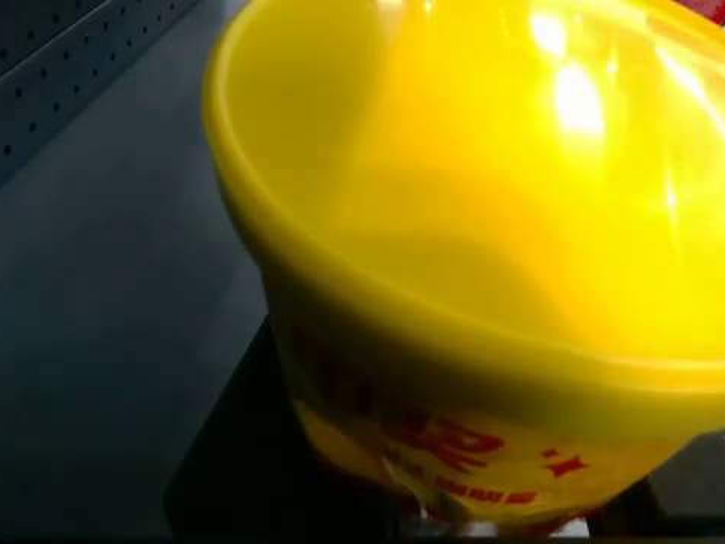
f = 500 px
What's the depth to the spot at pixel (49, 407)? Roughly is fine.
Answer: The camera is 0.24 m from the spot at pixel (49, 407).
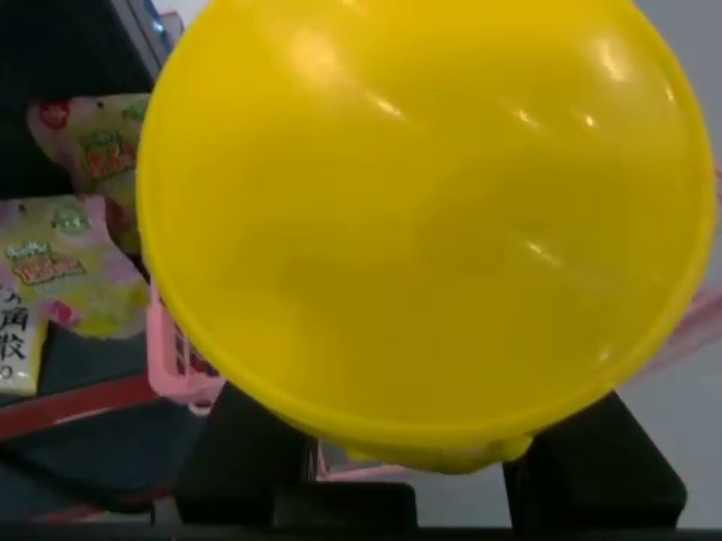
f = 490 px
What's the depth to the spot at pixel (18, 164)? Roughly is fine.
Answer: The camera is 0.65 m from the spot at pixel (18, 164).
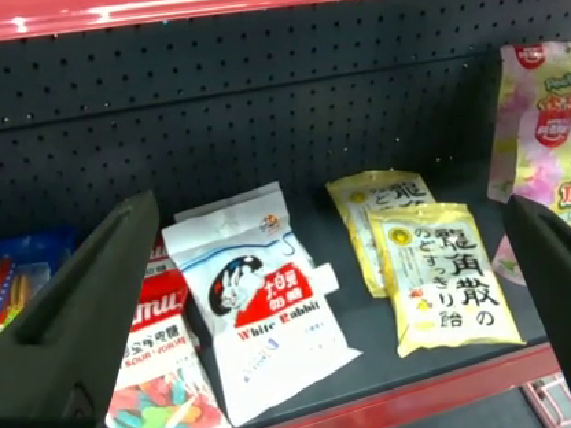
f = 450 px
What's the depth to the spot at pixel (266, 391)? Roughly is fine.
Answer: The camera is 0.42 m from the spot at pixel (266, 391).
